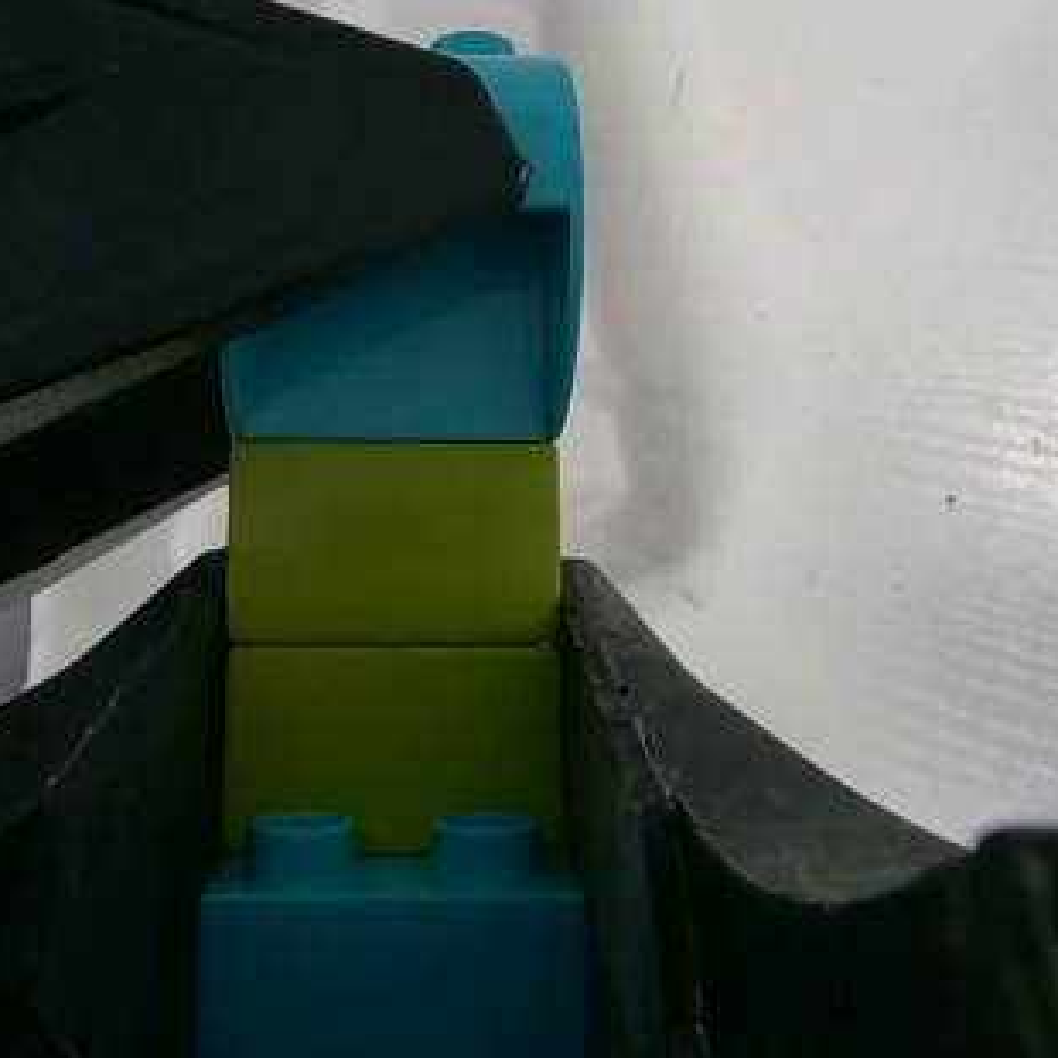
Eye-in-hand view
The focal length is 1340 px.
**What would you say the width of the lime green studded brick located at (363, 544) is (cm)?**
Around 1.8 cm

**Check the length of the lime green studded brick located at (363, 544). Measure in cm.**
Around 3.0 cm

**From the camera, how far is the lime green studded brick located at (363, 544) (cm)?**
Around 12.4 cm

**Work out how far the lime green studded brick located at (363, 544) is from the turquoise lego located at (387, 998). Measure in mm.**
Around 39 mm

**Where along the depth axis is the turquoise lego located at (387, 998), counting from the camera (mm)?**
Around 105 mm

